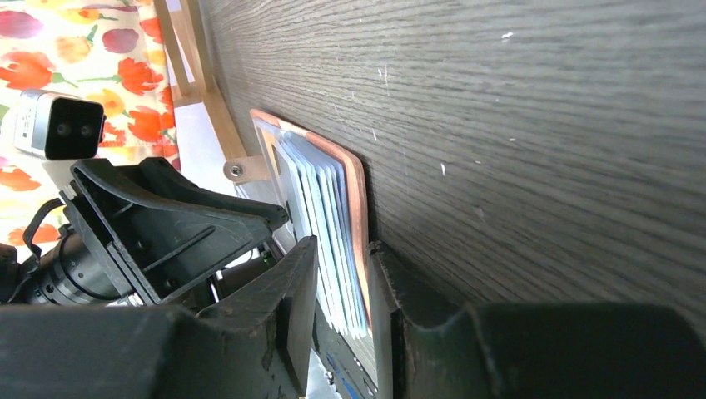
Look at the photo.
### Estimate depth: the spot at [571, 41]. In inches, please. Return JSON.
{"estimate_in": 2.1}

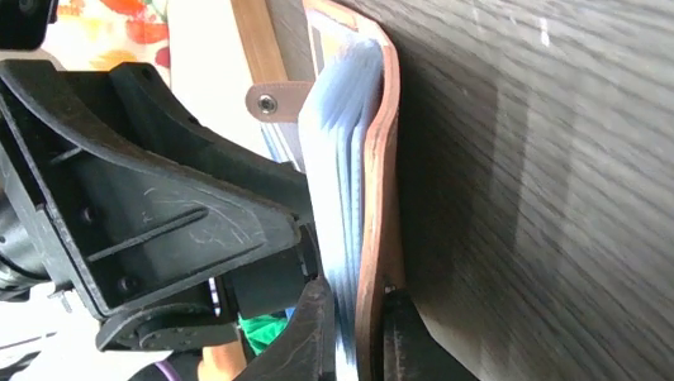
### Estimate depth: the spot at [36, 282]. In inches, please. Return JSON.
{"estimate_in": 10.2}

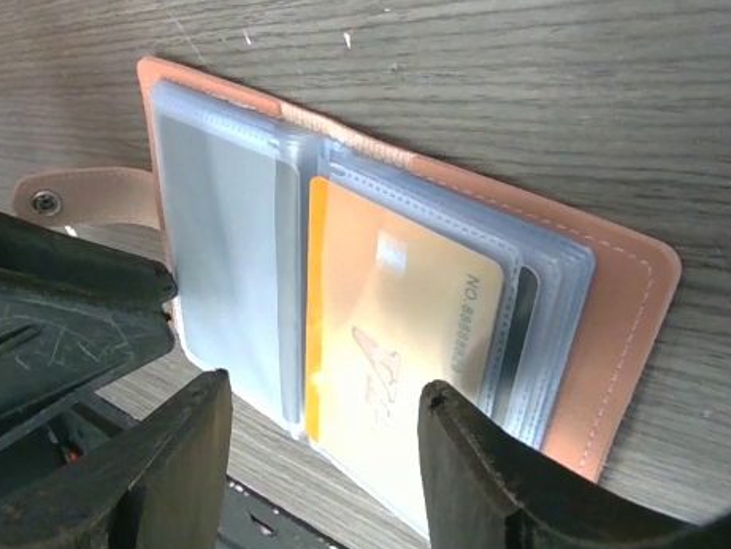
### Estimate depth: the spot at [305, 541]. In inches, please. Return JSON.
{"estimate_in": 10.4}

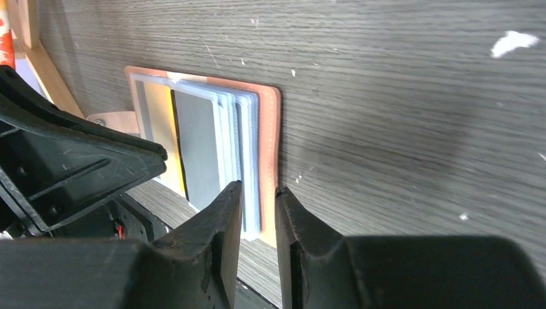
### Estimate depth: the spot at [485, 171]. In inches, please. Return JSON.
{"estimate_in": 4.2}

